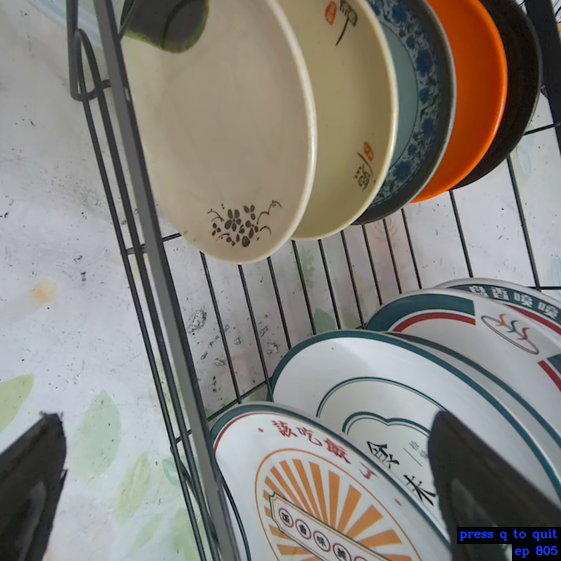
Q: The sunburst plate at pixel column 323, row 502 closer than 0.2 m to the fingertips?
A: Yes.
